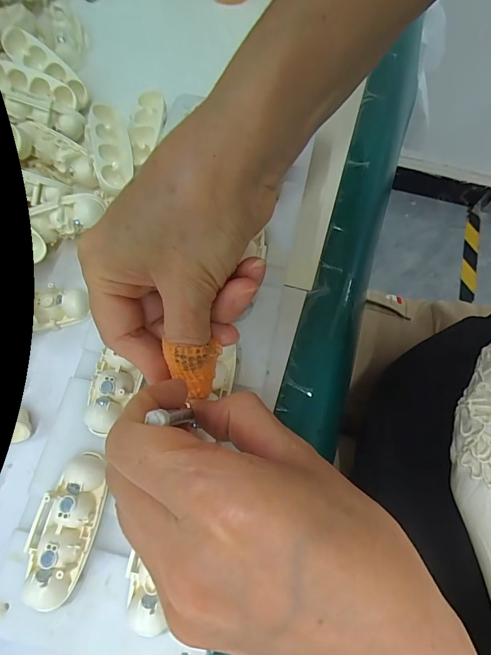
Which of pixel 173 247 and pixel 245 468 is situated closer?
pixel 245 468

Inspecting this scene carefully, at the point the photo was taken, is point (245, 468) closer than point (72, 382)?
Yes

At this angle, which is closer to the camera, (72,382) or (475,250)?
(72,382)

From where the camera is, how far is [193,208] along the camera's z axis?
0.133 m

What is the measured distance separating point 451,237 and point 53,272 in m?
1.280

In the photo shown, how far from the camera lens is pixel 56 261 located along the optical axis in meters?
0.241

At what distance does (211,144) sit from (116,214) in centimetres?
4.4

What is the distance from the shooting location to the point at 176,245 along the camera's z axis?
0.456 ft

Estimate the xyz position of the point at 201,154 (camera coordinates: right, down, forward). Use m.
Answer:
(-0.015, -0.058, 0.127)

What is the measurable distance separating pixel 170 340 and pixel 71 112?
0.192m

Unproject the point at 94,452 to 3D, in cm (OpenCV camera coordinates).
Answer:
(-7.4, 6.1, 18.6)

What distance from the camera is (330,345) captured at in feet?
0.754

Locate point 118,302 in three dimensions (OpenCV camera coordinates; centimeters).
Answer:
(-5.5, -1.1, 16.5)

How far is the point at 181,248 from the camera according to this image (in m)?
0.140

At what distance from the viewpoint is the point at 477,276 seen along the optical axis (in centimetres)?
116.3

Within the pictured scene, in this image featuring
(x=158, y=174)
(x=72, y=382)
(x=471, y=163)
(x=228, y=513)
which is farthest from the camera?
(x=471, y=163)

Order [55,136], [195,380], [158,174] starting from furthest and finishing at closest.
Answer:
[55,136]
[195,380]
[158,174]

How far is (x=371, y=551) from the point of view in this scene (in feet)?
0.350

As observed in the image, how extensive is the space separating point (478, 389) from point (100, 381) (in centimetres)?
19.6

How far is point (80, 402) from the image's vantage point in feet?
0.646

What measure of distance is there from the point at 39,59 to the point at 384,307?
35.5cm

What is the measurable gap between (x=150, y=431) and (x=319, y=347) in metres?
0.139

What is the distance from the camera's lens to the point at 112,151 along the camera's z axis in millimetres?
236
